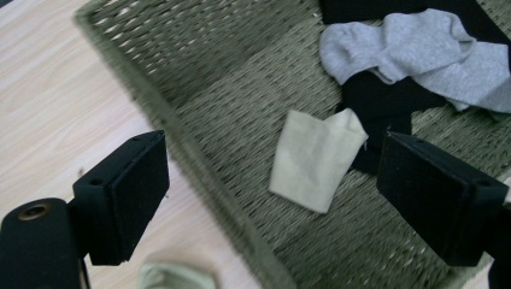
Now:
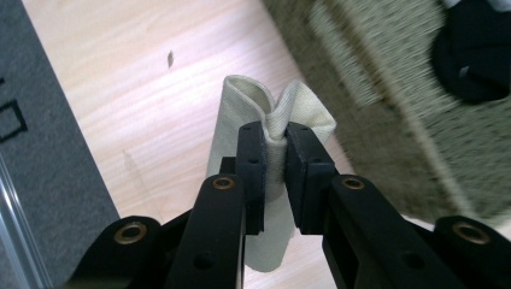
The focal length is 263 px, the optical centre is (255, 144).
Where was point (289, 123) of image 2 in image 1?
out of view
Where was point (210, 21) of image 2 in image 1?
[116, 131]
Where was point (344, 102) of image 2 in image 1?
hidden
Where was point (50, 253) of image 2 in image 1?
out of view
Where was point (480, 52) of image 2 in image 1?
[377, 125]
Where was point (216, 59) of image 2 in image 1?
hidden
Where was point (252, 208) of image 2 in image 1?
on the gripper
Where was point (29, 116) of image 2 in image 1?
hidden
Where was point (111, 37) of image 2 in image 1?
[22, 162]
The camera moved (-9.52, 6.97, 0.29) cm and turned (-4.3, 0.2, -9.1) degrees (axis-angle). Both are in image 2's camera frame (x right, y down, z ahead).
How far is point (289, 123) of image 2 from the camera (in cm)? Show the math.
Same point in image 1: out of view, so can't triangulate
Estimated depth: about 11.9 cm
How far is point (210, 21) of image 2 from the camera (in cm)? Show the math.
Same point in image 1: (116, 131)
Lens distortion: small
Without the rotation = (116, 131) rotated by (4.3, -0.2, 9.1) degrees = (119, 89)
Parallax in x = 119 - 210 = -91 px
Pixels from centre = 119 - 255 = -136 px
Depth = (focal length * move right - pixels from centre * move ahead) / parallax = (263 * (-9.52) - (-136) * 0.29) / (-91) = (-2503.76 - (-39.44)) / (-91) = -2464.32 / (-91) = 27.1 cm
